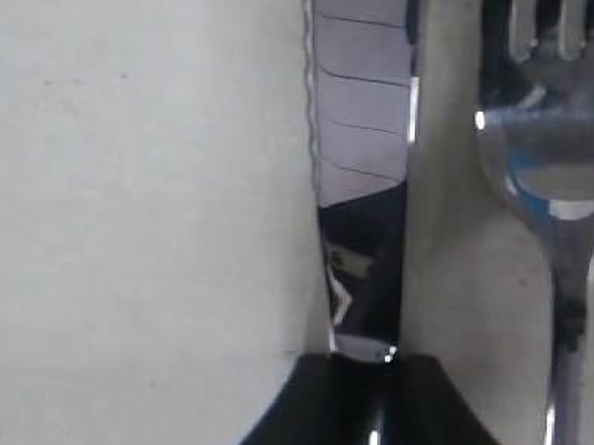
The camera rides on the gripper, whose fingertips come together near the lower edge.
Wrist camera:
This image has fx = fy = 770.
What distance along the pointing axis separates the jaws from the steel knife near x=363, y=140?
Approx. 0.7 centimeters
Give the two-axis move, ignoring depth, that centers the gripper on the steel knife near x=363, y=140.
Right: 0.1 centimeters / up: 4.5 centimeters
